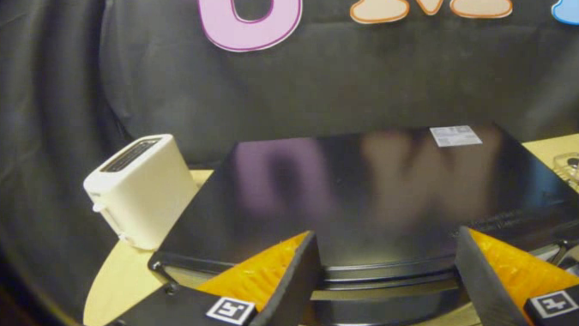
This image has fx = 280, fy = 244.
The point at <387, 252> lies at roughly 14.8 centimetres from the camera.
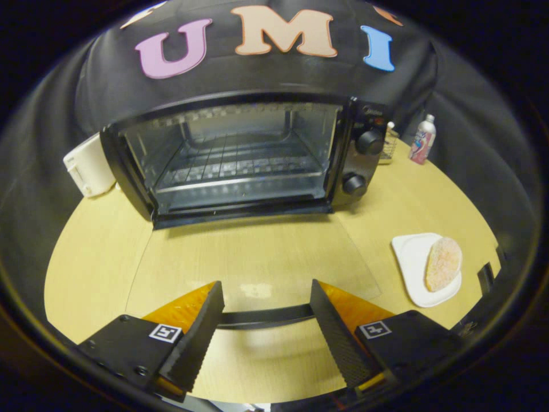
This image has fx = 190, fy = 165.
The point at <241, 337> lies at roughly 15.0 centimetres from the camera.
